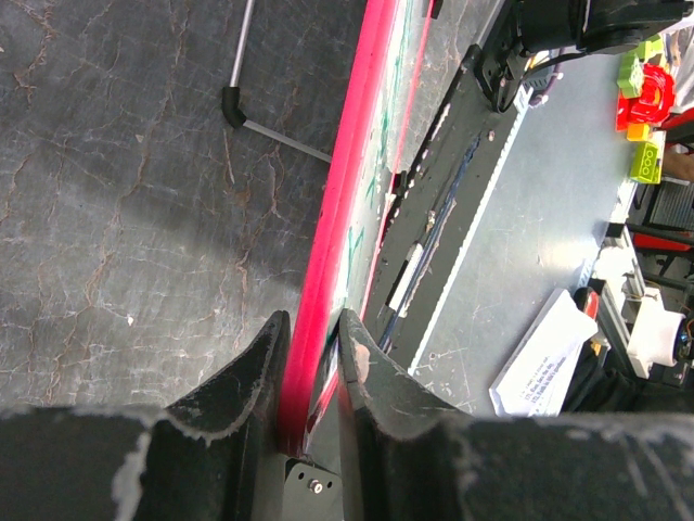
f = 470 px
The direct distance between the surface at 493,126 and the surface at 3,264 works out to 47.9 cm.
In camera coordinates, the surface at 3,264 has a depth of 22.2 cm.
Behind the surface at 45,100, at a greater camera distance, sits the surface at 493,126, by 30.6 cm.
